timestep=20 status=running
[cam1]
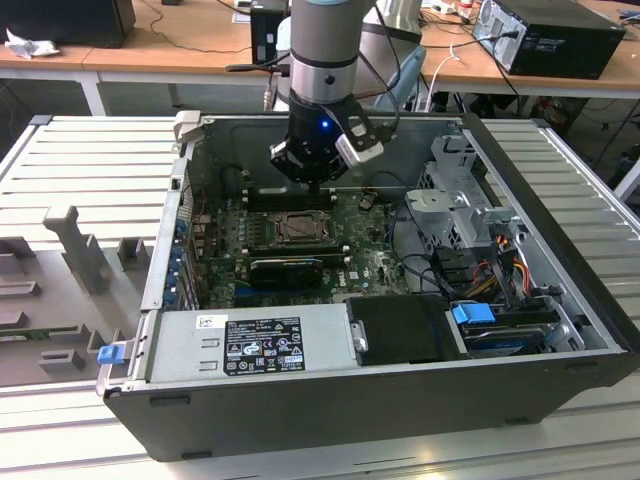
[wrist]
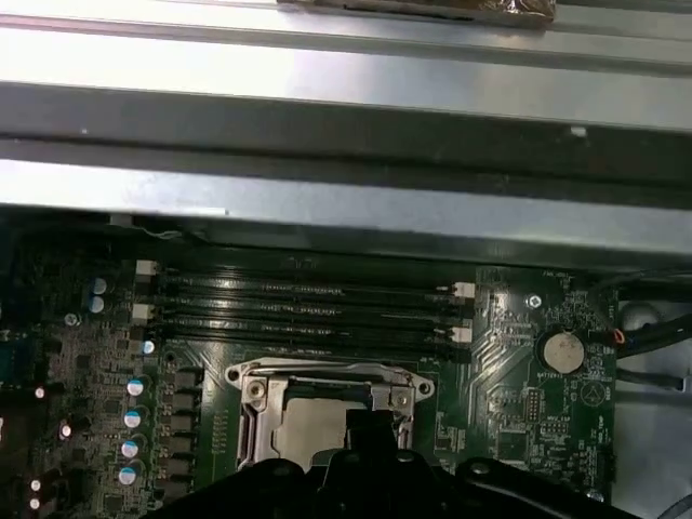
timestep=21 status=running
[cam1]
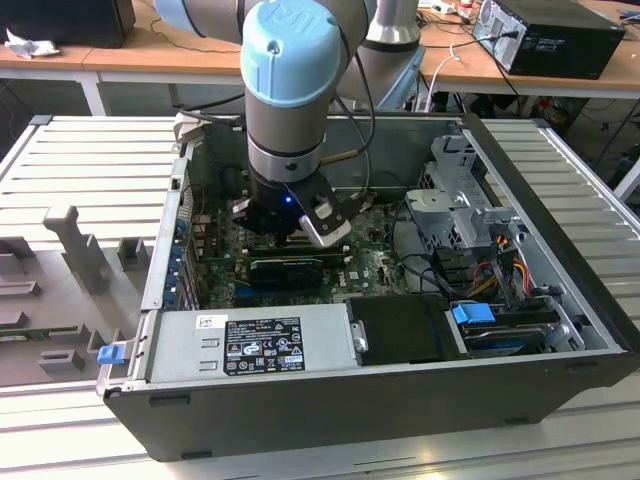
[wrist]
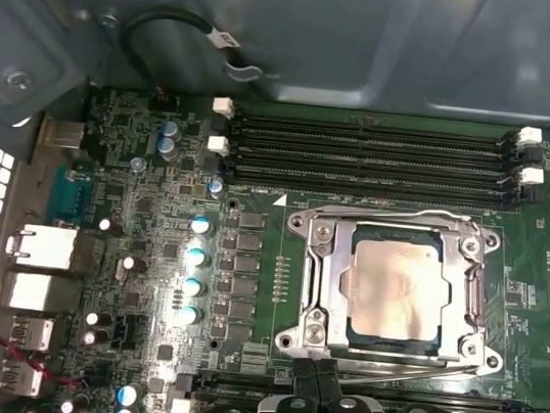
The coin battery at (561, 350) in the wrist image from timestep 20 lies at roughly 8.1 inches from the camera.
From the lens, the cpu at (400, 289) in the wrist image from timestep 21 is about 7.0 inches away.
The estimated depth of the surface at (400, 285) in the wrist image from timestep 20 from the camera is 8.3 inches.
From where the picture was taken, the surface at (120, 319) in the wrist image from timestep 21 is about 7.0 inches away.
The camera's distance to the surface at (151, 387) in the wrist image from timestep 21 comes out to 7.0 inches.
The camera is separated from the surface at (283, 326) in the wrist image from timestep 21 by 7.2 inches.
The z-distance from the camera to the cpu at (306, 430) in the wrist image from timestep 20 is 7.9 inches.
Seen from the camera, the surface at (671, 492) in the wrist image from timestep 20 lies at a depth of 8.8 inches.
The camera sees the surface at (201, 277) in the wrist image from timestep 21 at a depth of 7.5 inches.
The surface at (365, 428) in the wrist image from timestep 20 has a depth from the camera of 5.2 inches.
